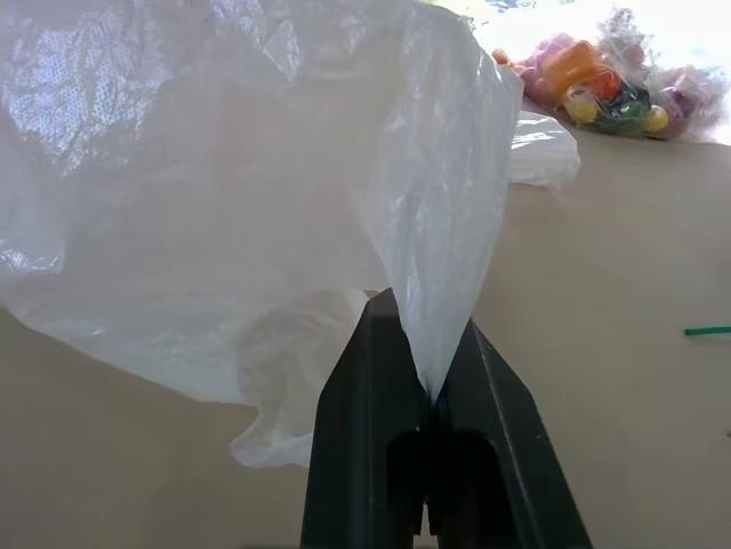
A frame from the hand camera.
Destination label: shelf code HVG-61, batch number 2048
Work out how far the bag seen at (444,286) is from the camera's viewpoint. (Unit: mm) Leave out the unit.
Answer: 69
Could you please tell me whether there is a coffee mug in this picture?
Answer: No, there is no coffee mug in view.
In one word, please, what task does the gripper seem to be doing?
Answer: Grasping
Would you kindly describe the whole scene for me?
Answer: A dark two-jawed gripper is pinching a translucent white plastic bag above a plain beige surface. In the bright background at the upper right there are colorful items that look wrapped in clear plastic, and a thin green object pokes in from the right edge.
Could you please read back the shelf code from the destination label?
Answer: The shelf code is HVG-61.
